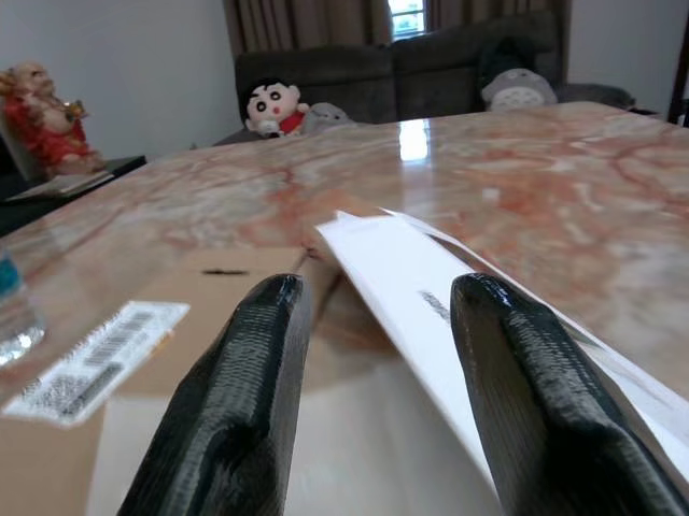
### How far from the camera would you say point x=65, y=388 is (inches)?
Seen from the camera, point x=65, y=388 lies at a depth of 9.3 in.

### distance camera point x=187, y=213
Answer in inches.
Judging by eye, point x=187, y=213 is 21.6 in from the camera.

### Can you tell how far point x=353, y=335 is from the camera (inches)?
Point x=353, y=335 lies at roughly 10.3 in from the camera.

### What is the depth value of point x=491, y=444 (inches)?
Relative to the camera, point x=491, y=444 sits at a depth of 3.1 in.

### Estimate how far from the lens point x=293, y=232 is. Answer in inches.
Point x=293, y=232 lies at roughly 17.0 in from the camera.

